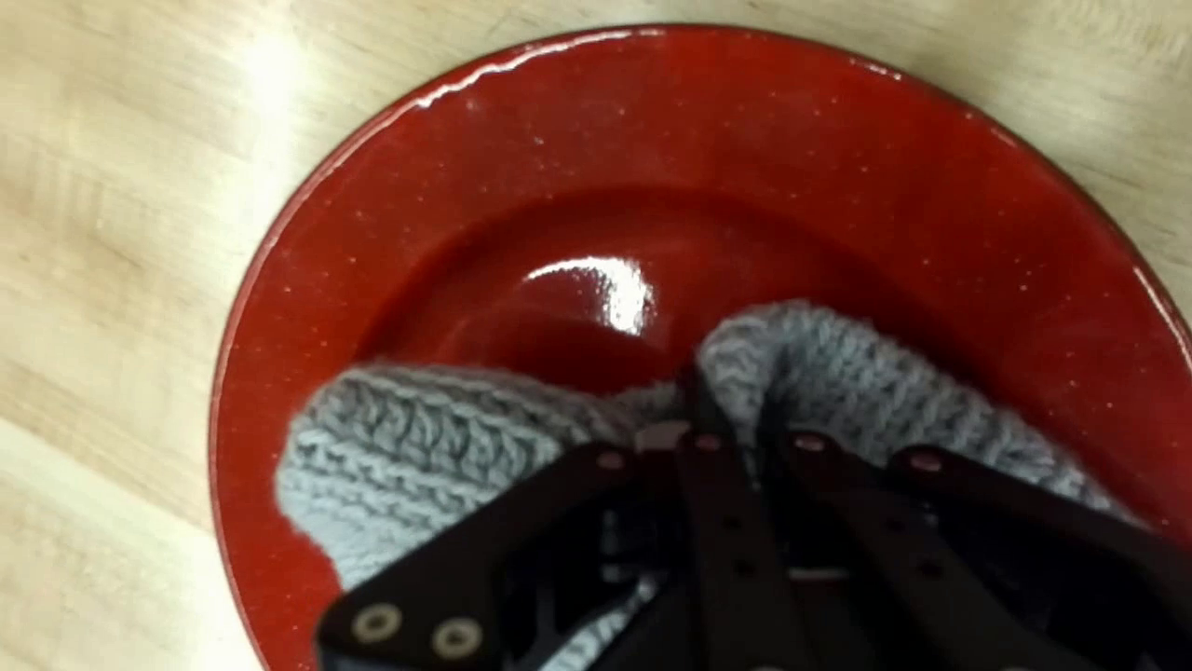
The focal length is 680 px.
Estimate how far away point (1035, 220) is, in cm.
14.5
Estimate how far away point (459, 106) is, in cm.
16.7
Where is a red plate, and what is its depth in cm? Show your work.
Location: (652, 112)
Edge pixels: (214, 384), (1136, 253)
Size in pixels = √((1136 − 214)² + (384 − 253)²) = 931 px
Physical size ≈ 23.6 cm
Depth = focal length × physical size ÷ size in pixels = 680 × 23.6 ÷ 931 = 17.2 cm
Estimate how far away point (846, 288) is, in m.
0.166
